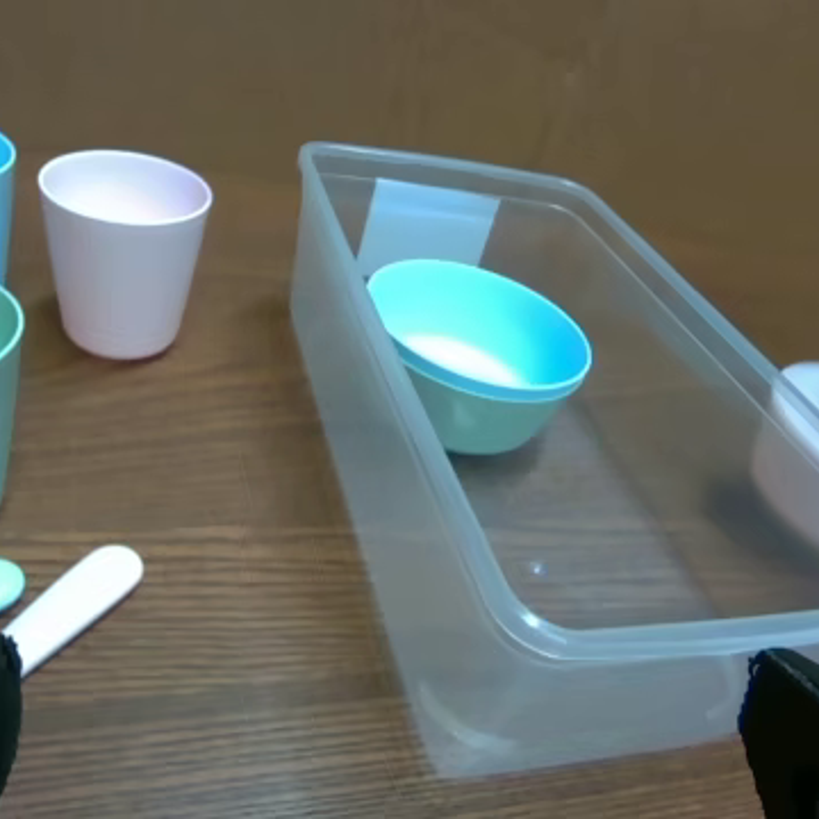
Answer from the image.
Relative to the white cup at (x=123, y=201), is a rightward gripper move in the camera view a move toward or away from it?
away from

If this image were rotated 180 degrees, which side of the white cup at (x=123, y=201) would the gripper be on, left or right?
left

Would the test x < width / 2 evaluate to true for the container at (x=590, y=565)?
no

